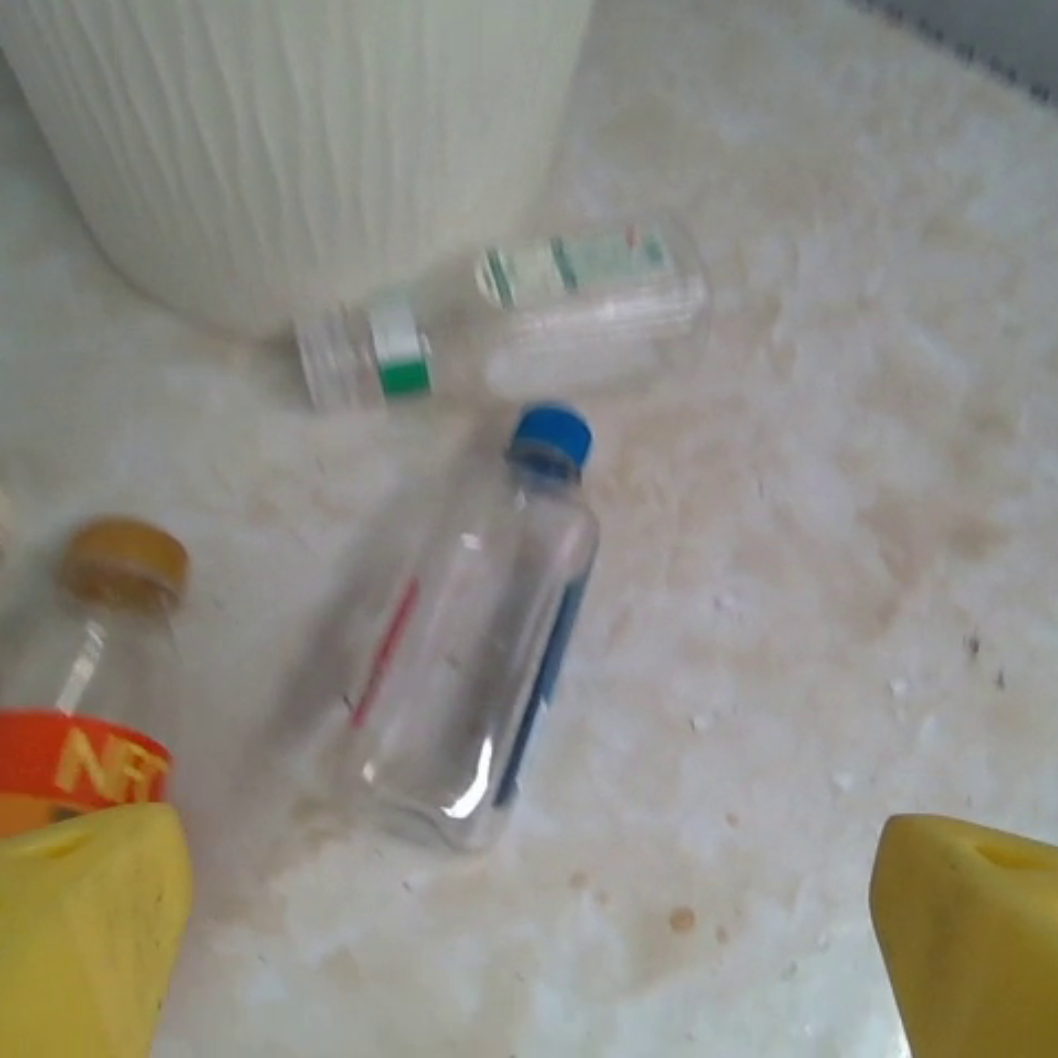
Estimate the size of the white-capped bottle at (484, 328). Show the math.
True size ≈ 16.2 cm
Edge pixels: (302, 364), (706, 286)
Size in the image = sqrt((706 - 302)^2 + (364 - 286)^2) = 411 px
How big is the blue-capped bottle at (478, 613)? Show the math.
True size ≈ 16.2 cm
Edge pixels: (403, 832), (551, 403)
Size in the image = sqrt((551 - 403)^2 + (832 - 403)^2) = 454 px
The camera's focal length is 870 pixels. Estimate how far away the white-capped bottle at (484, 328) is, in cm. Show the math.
Distance from the camera = focal length * true size / size in the image = 870 * 16.2 / 411 = 34.3 cm
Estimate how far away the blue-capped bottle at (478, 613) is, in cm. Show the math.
Distance from the camera = focal length * true size / size in the image = 870 * 16.2 / 454 = 31.0 cm
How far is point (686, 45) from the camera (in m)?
0.528
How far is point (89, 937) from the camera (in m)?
0.075
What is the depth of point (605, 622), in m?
0.333
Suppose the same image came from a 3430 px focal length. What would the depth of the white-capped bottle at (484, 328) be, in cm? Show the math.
Distance from the camera = focal length * true size / size in the image = 3430 * 16.2 / 411 = 135.2 cm
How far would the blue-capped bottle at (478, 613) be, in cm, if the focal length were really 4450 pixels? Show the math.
Distance from the camera = focal length * true size / size in the image = 4450 * 16.2 / 454 = 158.8 cm
